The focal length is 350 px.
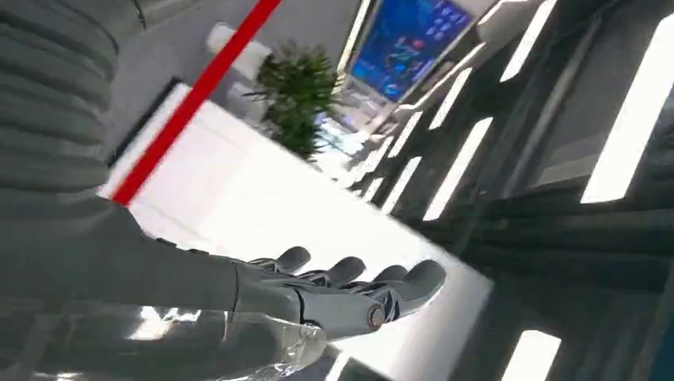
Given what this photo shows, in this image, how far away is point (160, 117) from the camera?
231.0 centimetres

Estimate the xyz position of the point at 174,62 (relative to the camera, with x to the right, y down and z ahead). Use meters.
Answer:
(-1.084, -0.870, 2.269)

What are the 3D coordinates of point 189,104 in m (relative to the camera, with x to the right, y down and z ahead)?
(-0.382, -0.229, 0.884)

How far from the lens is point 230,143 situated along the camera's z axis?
2425mm

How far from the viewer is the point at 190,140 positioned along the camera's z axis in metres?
2.344

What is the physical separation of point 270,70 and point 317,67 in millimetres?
366

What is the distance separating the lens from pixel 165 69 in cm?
222.3

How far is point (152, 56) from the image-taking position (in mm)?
2029

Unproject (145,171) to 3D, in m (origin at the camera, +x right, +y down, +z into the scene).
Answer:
(-0.463, -0.053, 0.822)

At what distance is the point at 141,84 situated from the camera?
2071mm

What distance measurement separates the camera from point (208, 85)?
0.906 meters

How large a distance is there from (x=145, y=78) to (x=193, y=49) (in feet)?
1.573

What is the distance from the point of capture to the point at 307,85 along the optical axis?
266.9 centimetres

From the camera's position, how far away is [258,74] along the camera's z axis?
2625 mm
